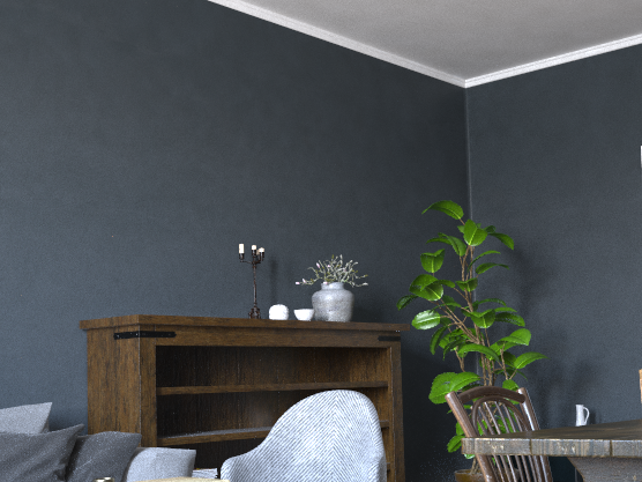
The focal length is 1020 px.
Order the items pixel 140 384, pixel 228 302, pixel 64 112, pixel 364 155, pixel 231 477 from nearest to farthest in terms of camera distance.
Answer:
pixel 231 477 < pixel 140 384 < pixel 64 112 < pixel 228 302 < pixel 364 155

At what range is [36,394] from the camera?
4.69 m

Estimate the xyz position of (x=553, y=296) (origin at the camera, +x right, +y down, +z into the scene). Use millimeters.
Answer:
(1567, 372, 6804)

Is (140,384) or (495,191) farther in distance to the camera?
(495,191)

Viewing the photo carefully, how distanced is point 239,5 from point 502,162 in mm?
2293

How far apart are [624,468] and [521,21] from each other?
4.78m

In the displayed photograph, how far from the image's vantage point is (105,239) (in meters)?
5.07

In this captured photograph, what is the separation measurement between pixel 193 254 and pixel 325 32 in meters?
1.79

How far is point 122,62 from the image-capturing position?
5.27m

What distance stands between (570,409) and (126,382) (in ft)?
10.6

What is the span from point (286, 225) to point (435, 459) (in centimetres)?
197

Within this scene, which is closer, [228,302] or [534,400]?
[228,302]

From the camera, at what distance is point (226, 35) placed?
19.1ft

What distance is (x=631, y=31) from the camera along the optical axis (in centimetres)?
646

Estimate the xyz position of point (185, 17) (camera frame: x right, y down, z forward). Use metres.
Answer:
(-0.72, -1.18, 5.60)

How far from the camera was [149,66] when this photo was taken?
5.39 m

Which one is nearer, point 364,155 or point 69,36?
point 69,36

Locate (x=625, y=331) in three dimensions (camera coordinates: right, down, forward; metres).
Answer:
(1.95, 0.57, 6.42)

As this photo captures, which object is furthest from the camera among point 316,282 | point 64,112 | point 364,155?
point 364,155

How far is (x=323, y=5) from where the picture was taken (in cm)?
597

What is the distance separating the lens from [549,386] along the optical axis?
6.77 meters

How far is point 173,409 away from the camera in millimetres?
5176

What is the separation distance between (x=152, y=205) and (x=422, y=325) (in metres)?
1.84
